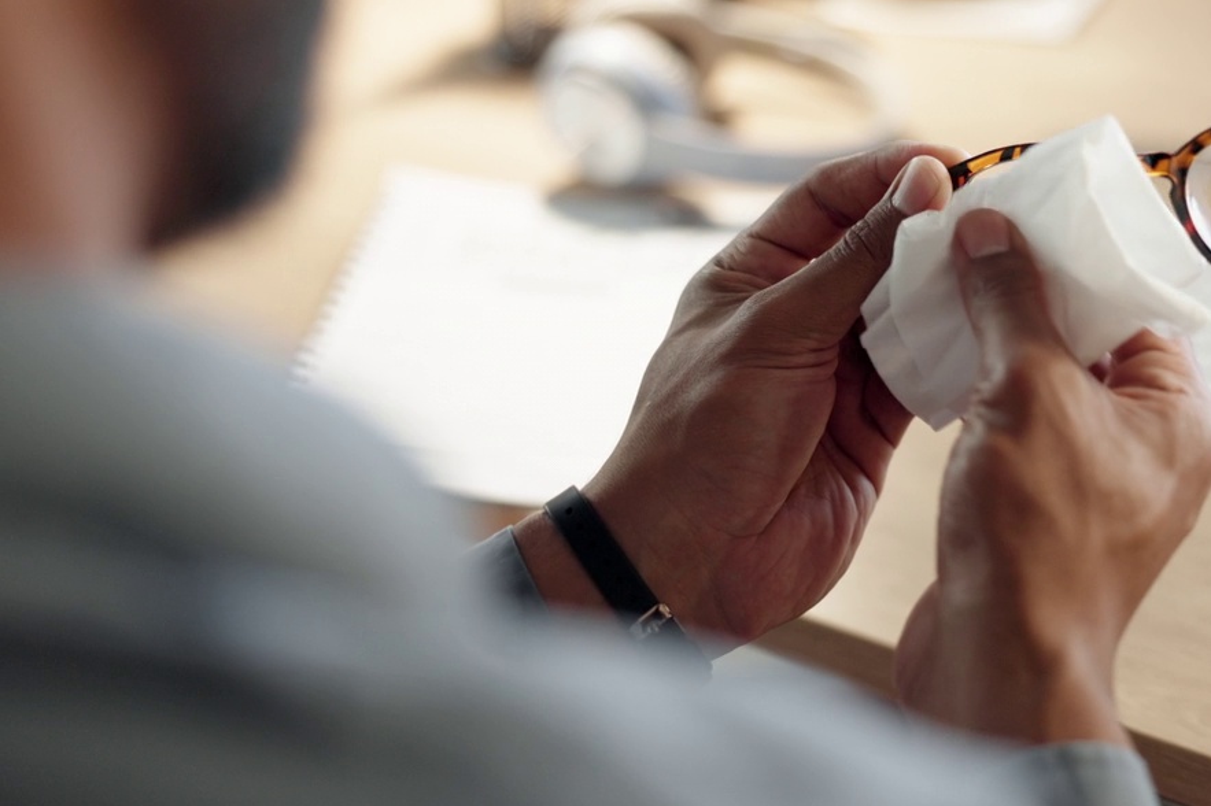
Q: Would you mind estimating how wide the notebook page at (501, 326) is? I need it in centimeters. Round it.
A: Roughly 17 centimeters
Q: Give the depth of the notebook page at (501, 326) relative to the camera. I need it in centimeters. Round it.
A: Roughly 88 centimeters
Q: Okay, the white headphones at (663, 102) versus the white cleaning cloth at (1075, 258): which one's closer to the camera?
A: The white cleaning cloth
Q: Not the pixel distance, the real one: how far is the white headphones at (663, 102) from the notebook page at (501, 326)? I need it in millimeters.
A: Roughly 166 millimeters
